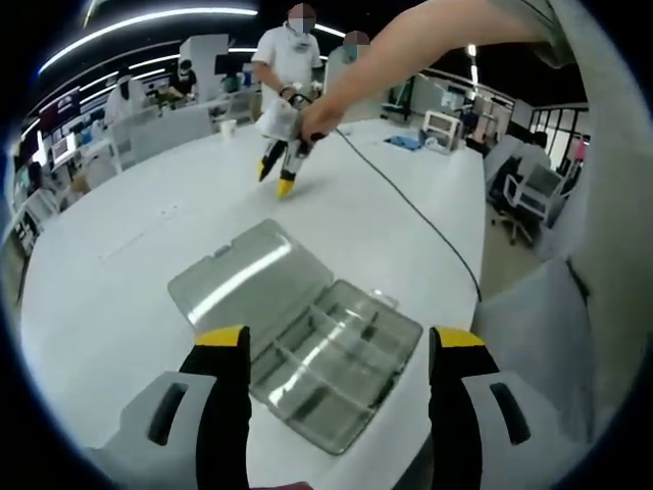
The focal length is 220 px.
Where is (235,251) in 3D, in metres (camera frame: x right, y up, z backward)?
(-0.119, -0.017, -0.238)

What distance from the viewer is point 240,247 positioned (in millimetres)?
243

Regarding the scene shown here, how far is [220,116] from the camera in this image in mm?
2159

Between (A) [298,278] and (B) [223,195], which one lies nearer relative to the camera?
(A) [298,278]

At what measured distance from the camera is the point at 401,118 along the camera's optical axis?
174.4 cm

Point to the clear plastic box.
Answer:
(296,342)

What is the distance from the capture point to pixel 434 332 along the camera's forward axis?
3.95 inches

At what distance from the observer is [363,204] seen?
0.472 m

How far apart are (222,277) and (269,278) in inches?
2.16

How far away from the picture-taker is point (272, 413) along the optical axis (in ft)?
0.524

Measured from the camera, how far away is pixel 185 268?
282 millimetres

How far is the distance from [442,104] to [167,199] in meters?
6.235

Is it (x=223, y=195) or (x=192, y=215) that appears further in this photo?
(x=223, y=195)

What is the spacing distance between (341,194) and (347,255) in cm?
19.4

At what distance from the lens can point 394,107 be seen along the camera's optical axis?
1684 millimetres

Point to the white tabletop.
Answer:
(122, 296)

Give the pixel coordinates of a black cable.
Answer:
(408, 204)

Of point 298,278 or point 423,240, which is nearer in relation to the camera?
point 298,278

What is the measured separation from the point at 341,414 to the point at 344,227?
1.022 feet

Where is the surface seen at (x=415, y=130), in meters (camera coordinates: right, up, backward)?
(0.599, 0.798, -1.399)
